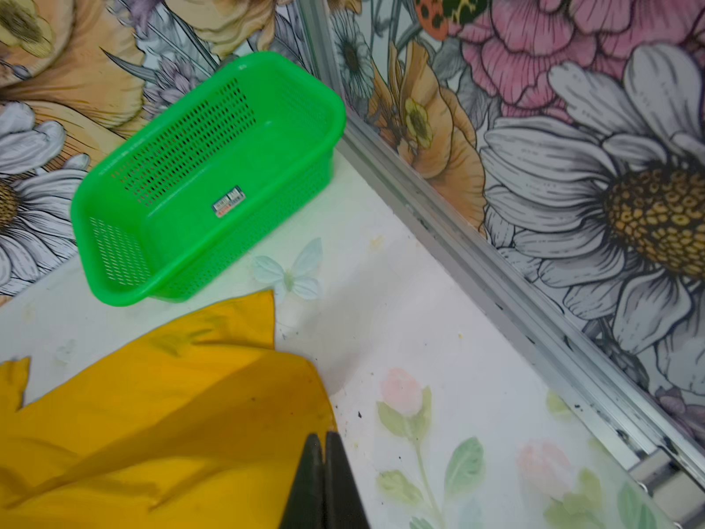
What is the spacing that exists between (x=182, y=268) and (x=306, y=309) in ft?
0.504

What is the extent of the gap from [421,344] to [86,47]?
0.542 metres

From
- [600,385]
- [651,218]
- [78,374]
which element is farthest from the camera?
[78,374]

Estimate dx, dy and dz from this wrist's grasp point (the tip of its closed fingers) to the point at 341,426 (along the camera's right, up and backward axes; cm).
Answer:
(-0.2, -10.6, -21.4)

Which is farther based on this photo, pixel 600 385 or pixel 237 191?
pixel 237 191

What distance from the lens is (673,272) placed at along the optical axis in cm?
24.1

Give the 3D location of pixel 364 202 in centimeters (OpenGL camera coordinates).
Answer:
(1.4, 8.1, -42.7)

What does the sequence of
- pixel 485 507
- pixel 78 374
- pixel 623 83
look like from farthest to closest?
pixel 78 374, pixel 485 507, pixel 623 83

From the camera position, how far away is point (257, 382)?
33.5 cm

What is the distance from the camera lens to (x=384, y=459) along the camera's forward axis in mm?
288

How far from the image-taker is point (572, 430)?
278 millimetres

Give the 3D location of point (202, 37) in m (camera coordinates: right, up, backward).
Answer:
(-0.220, 0.309, -0.426)

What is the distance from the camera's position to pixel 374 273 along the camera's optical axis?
0.377 metres

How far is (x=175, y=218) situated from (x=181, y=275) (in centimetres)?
17.8

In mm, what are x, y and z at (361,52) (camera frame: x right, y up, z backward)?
(10, 287, -448)

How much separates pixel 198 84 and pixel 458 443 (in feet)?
1.883

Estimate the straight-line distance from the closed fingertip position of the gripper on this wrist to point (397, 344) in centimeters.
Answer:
25.2

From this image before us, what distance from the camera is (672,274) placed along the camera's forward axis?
0.243 meters

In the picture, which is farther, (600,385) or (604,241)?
(600,385)

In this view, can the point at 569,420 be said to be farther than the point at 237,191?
No

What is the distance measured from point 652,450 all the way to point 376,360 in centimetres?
25.0

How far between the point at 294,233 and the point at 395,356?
21.2 centimetres

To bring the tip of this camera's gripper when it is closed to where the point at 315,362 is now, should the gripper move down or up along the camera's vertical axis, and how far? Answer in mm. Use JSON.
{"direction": "down", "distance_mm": 54}

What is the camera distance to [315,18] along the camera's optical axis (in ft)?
1.542

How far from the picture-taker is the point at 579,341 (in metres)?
0.347

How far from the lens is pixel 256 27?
459 mm

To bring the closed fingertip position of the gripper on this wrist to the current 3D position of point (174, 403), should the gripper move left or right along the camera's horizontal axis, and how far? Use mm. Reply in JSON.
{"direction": "left", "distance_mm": 212}
